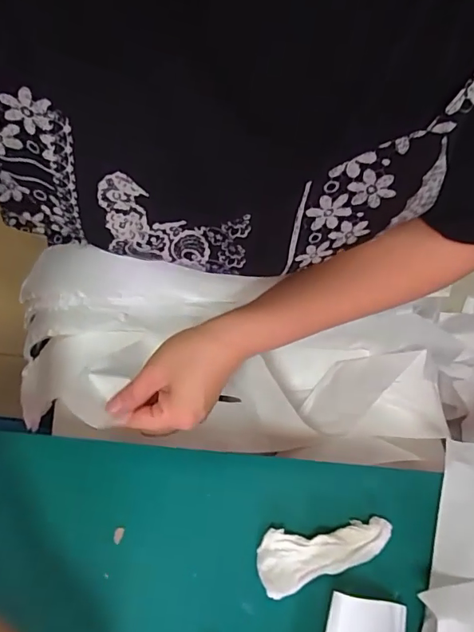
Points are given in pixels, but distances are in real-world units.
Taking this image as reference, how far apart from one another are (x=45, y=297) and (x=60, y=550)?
279 millimetres

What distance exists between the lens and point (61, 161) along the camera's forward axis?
254mm

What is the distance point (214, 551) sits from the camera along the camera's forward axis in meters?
0.350

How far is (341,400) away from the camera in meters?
0.482

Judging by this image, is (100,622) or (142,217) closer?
(142,217)

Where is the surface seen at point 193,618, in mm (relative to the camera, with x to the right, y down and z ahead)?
(-30, 207, 335)

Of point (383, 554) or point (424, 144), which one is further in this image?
point (383, 554)

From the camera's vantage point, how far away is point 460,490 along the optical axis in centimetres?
35.3

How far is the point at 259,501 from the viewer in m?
0.358

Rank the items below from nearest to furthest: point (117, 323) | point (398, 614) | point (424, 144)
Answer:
point (424, 144), point (398, 614), point (117, 323)

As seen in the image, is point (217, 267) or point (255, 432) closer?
point (217, 267)

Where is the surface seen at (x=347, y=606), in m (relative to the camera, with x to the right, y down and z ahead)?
(0.070, 0.185, 0.312)

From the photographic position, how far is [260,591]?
337 millimetres

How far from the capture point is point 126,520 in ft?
1.162

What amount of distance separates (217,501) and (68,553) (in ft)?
0.357

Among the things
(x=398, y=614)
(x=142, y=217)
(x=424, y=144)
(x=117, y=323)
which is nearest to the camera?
(x=424, y=144)

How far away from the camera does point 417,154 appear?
8.99 inches

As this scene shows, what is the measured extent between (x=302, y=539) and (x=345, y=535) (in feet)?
0.096

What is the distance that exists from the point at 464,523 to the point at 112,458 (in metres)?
0.257

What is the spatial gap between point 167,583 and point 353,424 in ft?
0.712

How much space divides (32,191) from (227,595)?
0.294 metres

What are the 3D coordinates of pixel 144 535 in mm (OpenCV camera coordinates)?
(-67, 158, 352)

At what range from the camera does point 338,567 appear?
1.122 feet
